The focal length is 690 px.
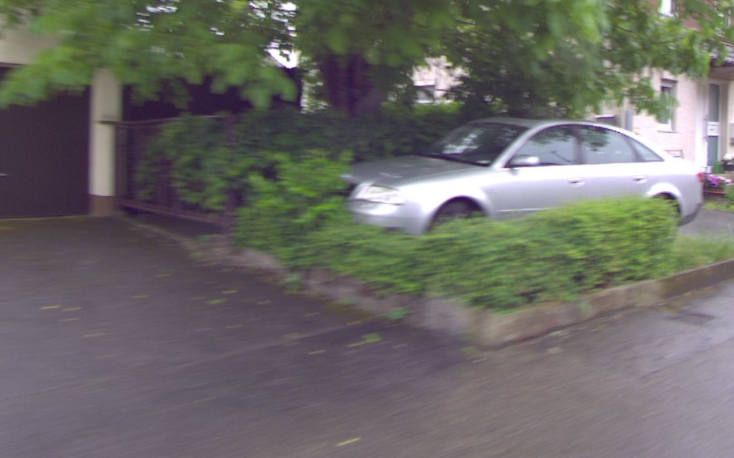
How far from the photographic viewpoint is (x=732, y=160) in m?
15.5

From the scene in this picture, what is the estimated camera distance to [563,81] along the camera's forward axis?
25.1 feet

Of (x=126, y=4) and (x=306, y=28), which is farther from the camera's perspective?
(x=306, y=28)

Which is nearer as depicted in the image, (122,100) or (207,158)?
(207,158)

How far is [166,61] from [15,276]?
94.4 inches

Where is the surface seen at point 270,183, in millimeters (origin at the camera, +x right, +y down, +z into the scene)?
(-915, -415, 6568)

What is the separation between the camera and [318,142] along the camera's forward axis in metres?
7.77

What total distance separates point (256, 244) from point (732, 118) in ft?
43.0

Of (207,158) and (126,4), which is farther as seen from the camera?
(207,158)

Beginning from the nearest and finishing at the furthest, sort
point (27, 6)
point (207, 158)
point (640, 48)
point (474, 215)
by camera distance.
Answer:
point (474, 215) < point (207, 158) < point (640, 48) < point (27, 6)

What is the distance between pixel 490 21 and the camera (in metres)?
6.44

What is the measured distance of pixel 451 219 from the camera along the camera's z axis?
5.53 meters

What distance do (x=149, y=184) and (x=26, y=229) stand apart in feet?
5.40

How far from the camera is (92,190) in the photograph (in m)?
10.7

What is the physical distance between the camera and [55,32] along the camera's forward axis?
6228 mm

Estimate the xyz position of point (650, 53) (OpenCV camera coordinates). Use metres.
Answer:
(3.74, -2.21, 8.81)

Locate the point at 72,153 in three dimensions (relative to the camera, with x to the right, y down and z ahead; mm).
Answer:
(-4476, -1119, 10611)

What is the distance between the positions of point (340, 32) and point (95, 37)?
2.30 meters

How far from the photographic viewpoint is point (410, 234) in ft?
19.1

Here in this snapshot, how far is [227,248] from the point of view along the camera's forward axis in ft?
24.3

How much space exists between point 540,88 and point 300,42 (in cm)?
355

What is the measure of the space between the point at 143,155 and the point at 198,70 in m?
3.44

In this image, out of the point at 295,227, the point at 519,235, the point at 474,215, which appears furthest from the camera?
the point at 295,227
